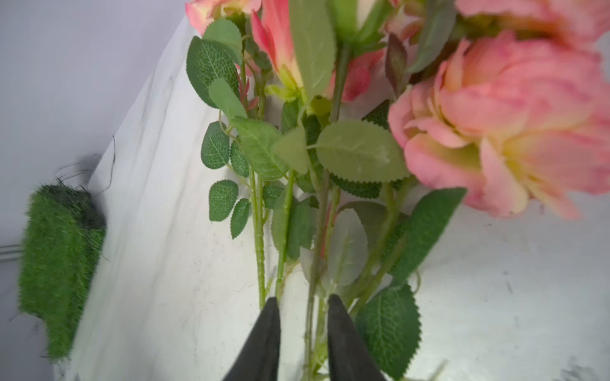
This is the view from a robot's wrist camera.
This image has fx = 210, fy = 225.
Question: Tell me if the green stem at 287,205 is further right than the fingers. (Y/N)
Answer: N.

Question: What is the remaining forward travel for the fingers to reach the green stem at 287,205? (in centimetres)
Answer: ~7.2 centimetres.

